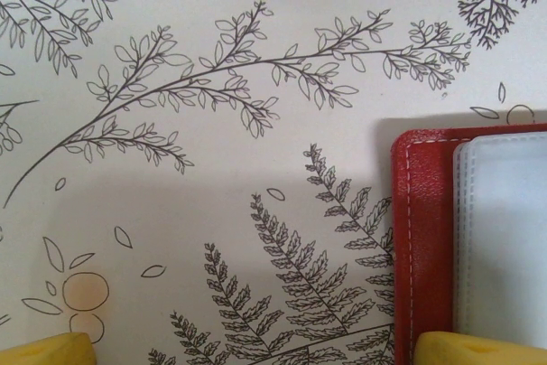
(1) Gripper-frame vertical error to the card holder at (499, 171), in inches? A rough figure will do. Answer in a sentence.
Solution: The up/down offset of the card holder at (499, 171) from the tool axis, in the gripper frame, is 2 in up.
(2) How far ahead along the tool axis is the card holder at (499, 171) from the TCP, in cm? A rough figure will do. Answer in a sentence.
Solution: The approach-axis offset between the TCP and the card holder at (499, 171) is 1 cm.
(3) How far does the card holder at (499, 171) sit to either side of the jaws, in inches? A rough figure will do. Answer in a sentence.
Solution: In the left-right direction, the card holder at (499, 171) is displaced from the claw by 2 in to the right.
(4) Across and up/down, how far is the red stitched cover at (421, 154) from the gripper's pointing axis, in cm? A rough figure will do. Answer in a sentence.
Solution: Aligning the claw with the red stitched cover at (421, 154) in the gripper's own frame takes 4 cm to the right and 5 cm up.
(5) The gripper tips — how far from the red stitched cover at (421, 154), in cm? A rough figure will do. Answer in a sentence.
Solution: Measured from the fingertips, the red stitched cover at (421, 154) is 6 cm away.
